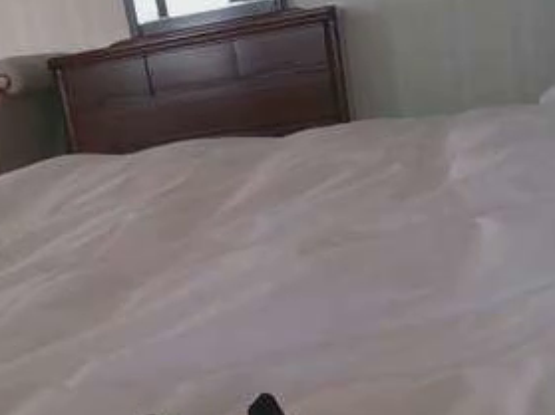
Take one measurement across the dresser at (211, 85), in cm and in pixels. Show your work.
True span ~ 112.9 cm
Opposite edges: (65, 112), (341, 62)
Span in the image = sqrt((341 - 65)**2 + (112 - 62)**2) = 280 px
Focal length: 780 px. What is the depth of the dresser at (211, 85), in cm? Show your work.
Depth = focal length * true span / span in the image = 780 * 112.9 / 280 = 314.5 cm
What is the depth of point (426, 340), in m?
0.500
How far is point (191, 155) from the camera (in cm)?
138.6
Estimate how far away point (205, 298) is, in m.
0.610
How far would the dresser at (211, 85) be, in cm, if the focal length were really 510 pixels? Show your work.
Depth = focal length * true span / span in the image = 510 * 112.9 / 280 = 205.6 cm
